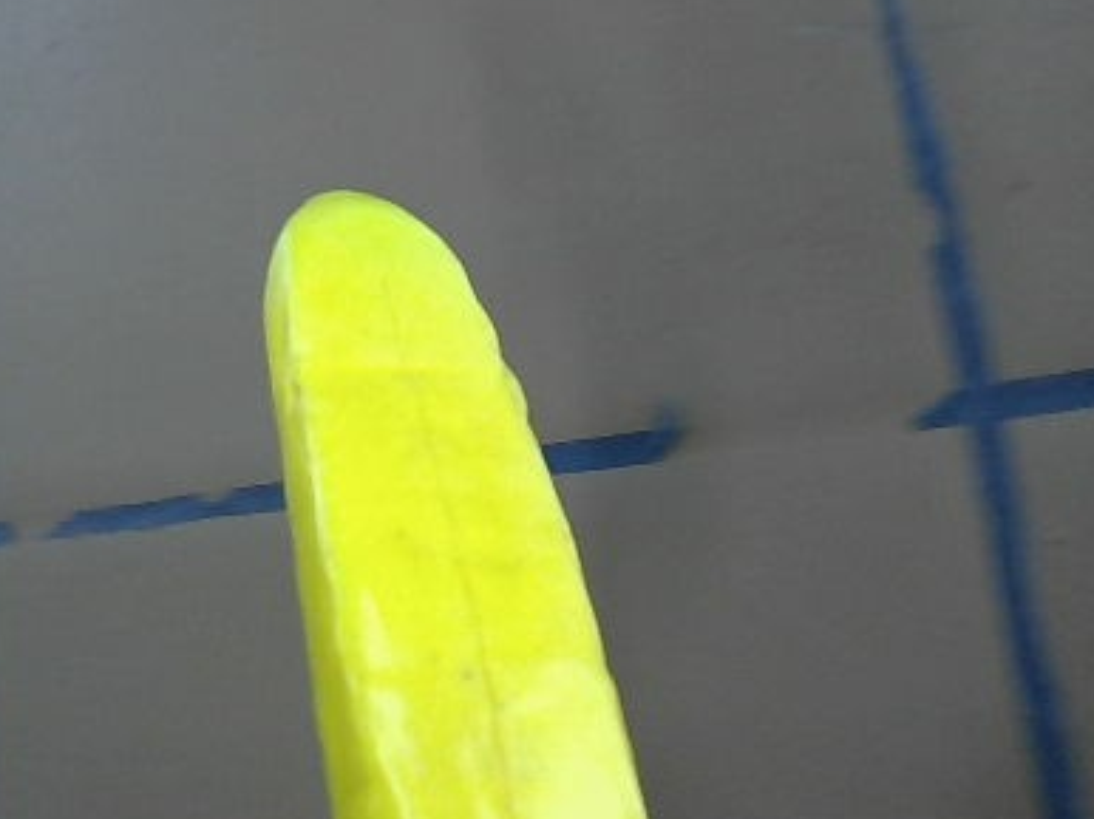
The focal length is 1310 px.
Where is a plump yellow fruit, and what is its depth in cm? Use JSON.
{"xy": [483, 775], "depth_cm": 12.2}
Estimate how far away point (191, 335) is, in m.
0.51
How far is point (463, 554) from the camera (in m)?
0.14
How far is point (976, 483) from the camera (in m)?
0.35
